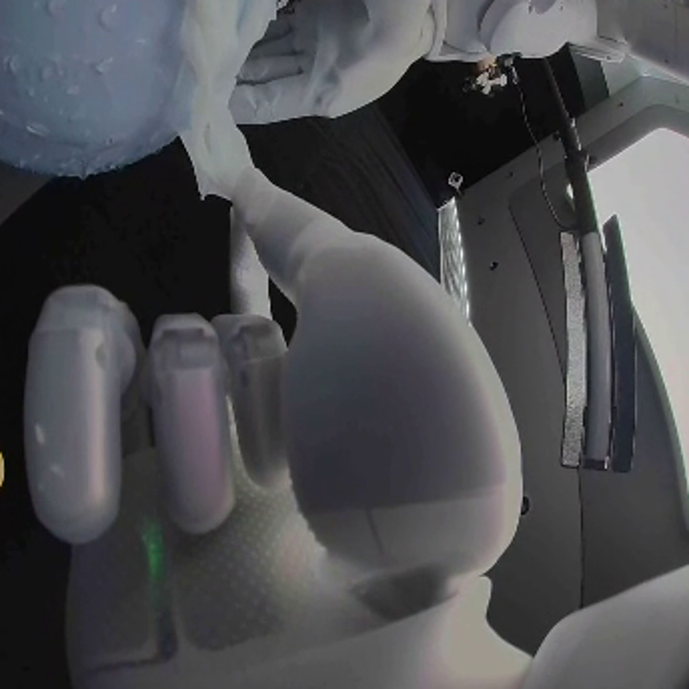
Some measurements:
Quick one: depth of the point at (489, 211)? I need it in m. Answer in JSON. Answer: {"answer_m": 2.309}
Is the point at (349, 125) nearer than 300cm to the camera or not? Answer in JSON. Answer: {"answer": true}
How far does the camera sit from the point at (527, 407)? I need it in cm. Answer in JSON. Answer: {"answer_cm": 136.9}
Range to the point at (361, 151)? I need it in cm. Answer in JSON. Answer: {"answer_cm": 156.5}
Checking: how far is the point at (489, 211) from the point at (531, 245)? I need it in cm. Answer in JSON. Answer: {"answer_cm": 66.1}
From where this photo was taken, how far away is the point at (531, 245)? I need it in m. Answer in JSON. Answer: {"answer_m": 1.800}
